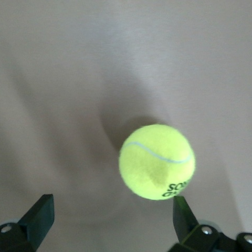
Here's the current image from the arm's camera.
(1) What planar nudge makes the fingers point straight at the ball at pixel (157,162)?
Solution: Right: 0.03 meters; up: 0.03 meters.
